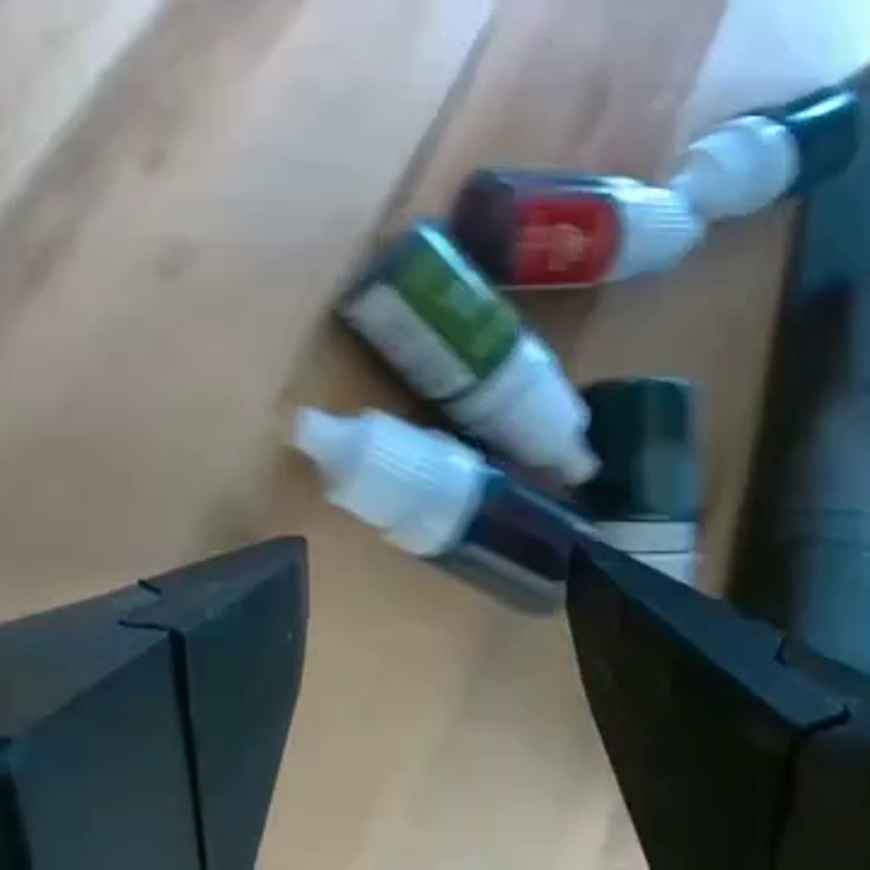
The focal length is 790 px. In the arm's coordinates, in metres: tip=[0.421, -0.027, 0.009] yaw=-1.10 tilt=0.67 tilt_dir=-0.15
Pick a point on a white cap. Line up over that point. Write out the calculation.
White cap: at (431, 494)
Going straight down, the gripper lands at: (441, 566)
Gap right in the picture ≈ -0.003 m
Gap up in the picture ≈ 0.010 m
Picture right, in the arm's axes = (cos(yaw), sin(yaw)) = (cos(-1.10), sin(-1.10)) = (0.454, -0.891)
Picture up, in the arm's axes = (-sin(yaw), cos(yaw)) = (0.891, 0.454)
Move = gap right * picture right + gap up * picture up = -0.003 * (0.454, -0.891) + 0.010 * (0.891, 0.454) = (0.008, 0.007) m
Goal = tip + move = (0.421, -0.027) + (0.008, 0.007) = (0.429, -0.020) m
Length of the move = sqrt(0.008^2 + 0.007^2) = 0.011 m
Lined up to begin with (within 0.02 m)? 0.011 < 0.02, so yes
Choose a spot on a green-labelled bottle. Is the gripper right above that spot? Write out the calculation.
Green-labelled bottle: at (462, 339)
Going straight down, the gripper lands at: (441, 566)
Gap right in the picture ≈ 0.001 m
Gap up in the picture ≈ 0.032 m
Picture right, in the arm's axes = (cos(yaw), sin(yaw)) = (cos(-1.10), sin(-1.10)) = (0.454, -0.891)
Picture up, in the arm's axes = (-sin(yaw), cos(yaw)) = (0.891, 0.454)
Move = gap right * picture right + gap up * picture up = 0.001 * (0.454, -0.891) + 0.032 * (0.891, 0.454) = (0.029, 0.014) m
Goal = tip + move = (0.421, -0.027) + (0.029, 0.014) = (0.450, -0.013) m
Length of the move = sqrt(0.029^2 + 0.014^2) = 0.032 m
Lined up (within 0.02 m)? 0.032 >= 0.02, so no
